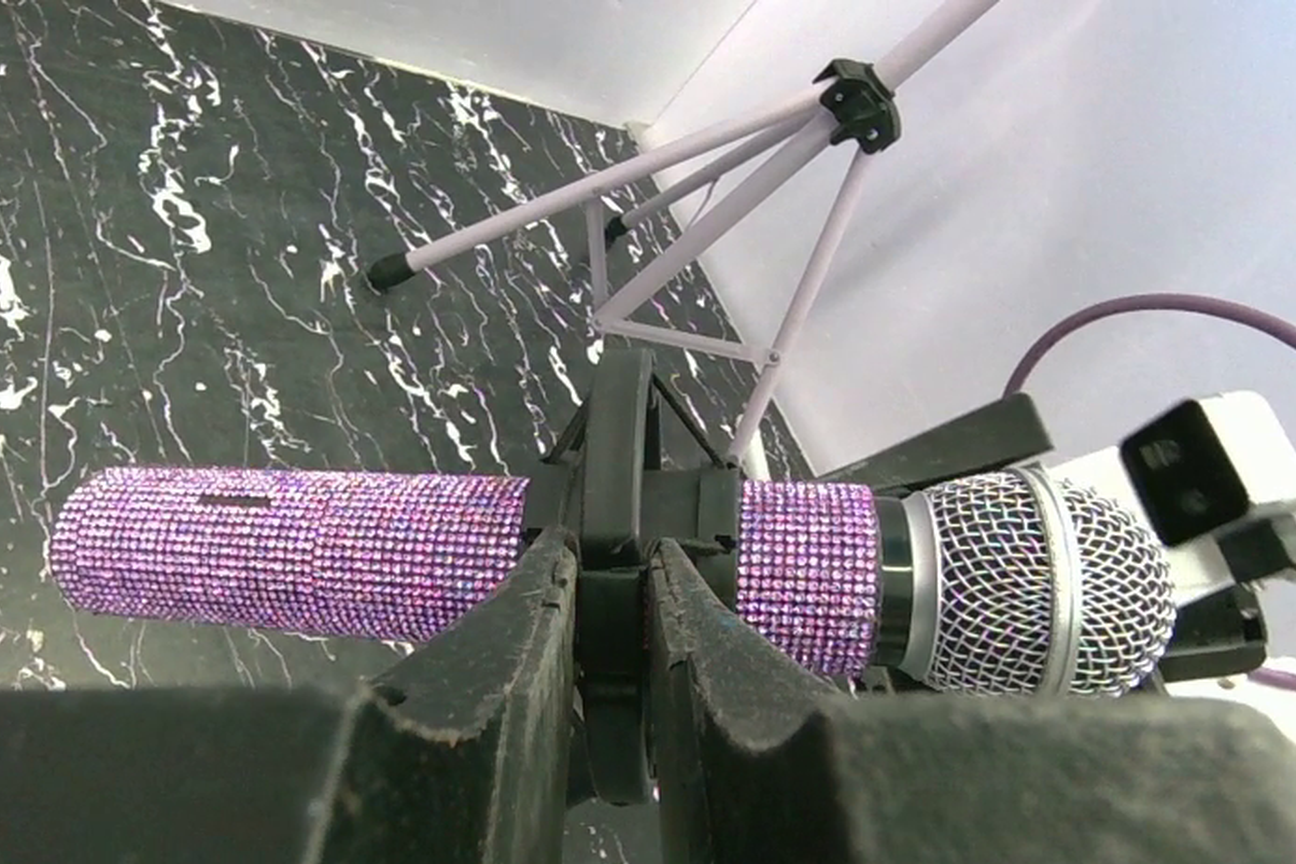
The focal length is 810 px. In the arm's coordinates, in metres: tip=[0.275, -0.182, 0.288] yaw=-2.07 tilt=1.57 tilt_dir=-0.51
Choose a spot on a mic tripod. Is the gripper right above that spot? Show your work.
Mic tripod: pixel (602, 685)
Where the gripper would land: (145, 838)
Offset right in the image ≈ -0.003 m
Offset up in the image ≈ -0.026 m, after correcting for the viewing angle (in raw pixels, the point is above the landing spot)
Image right, in the arm's axes = (cos(yaw), sin(yaw)) = (cos(-2.07), sin(-2.07)) = (-0.479, -0.878)
Image up, in the arm's axes = (-sin(yaw), cos(yaw)) = (0.878, -0.479)
Move = offset right · image right + offset up · image up = -0.003 · (-0.479, -0.878) + (-0.026) · (0.878, -0.479) = (-0.021, 0.015) m
Goal = tip + move = (0.275, -0.182) + (-0.021, 0.015) = (0.254, -0.167) m
Length of the move = √((-0.021)² + 0.015²) = 0.026 m
Lined up (within 0.02 m)? 0.026 ≥ 0.02, so no
